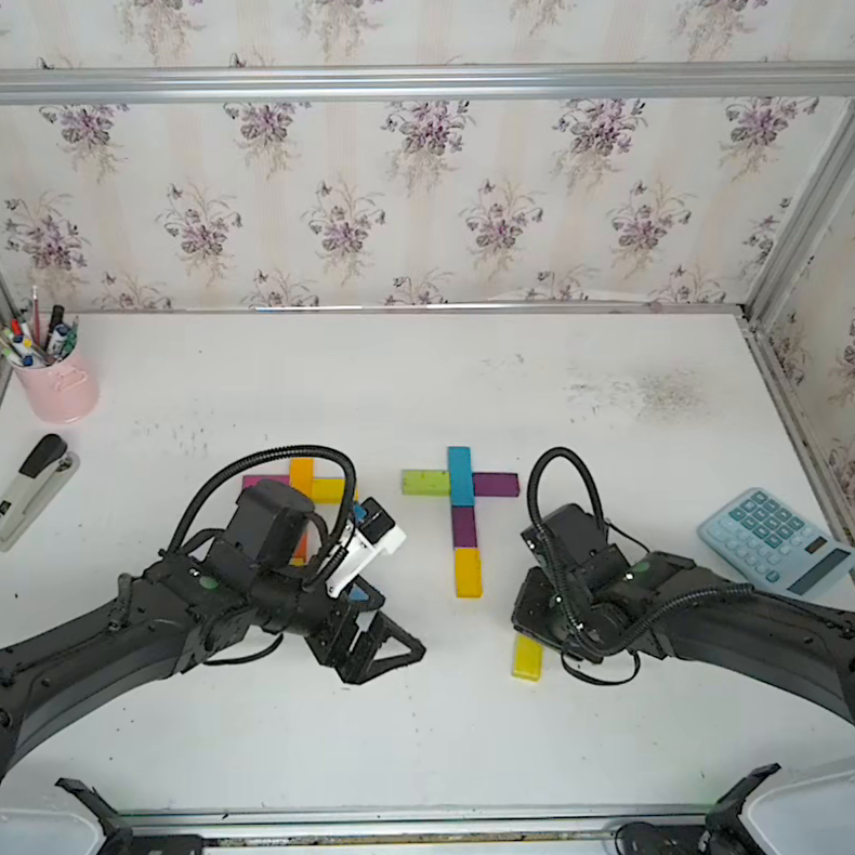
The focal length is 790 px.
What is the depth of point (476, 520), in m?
1.00
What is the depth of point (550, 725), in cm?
85.1
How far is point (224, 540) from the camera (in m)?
0.67
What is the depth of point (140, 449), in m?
1.09
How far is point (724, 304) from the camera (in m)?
1.28
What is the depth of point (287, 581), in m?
0.71
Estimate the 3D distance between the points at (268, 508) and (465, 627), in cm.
36.5
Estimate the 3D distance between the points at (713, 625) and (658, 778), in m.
0.34
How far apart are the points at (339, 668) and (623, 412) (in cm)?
60.5
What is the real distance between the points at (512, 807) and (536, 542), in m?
0.29
